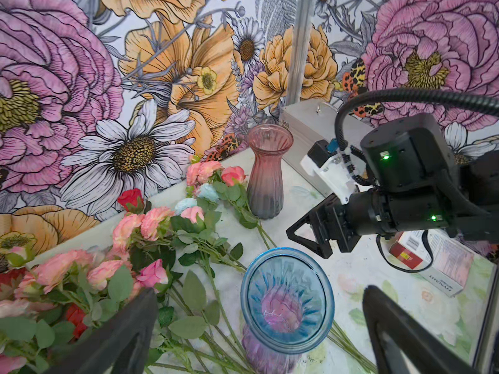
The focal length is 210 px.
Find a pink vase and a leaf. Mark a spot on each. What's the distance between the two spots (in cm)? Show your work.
Pink vase: at (270, 139), depth: about 45.3 cm
Leaf: at (189, 328), depth: about 34.4 cm
Offset in the image plane: about 33.9 cm
Depth offset = 45.3 - 34.4 = 10.9 cm
Distance = sqrt(offset in the image plane^2 + depth offset^2) = sqrt(33.9^2 + 10.9^2) = 35.6 cm
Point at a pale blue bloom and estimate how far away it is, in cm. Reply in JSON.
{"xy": [186, 203], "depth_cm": 50.7}
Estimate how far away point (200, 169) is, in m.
0.59
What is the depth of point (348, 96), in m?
0.67
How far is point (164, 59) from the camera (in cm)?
46.5
